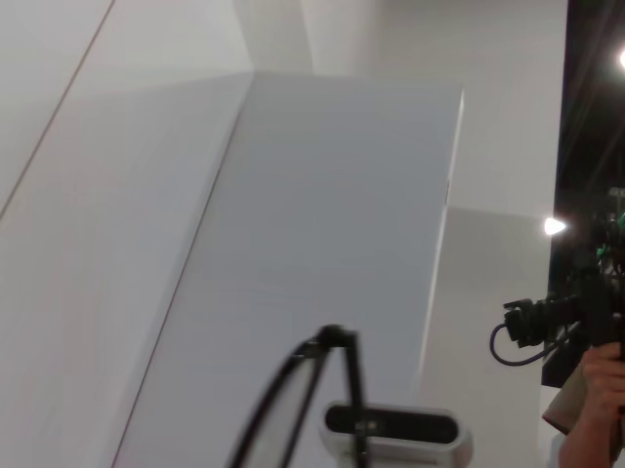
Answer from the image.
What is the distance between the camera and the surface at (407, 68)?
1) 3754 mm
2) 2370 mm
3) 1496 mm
2
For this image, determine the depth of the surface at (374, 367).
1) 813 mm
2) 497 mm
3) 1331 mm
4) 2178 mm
1
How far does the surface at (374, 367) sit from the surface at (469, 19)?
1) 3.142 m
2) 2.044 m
2
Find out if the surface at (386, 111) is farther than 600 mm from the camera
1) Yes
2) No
1
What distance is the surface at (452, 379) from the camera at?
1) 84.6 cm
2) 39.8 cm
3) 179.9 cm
3
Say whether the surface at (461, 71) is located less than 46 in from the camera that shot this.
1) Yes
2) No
2
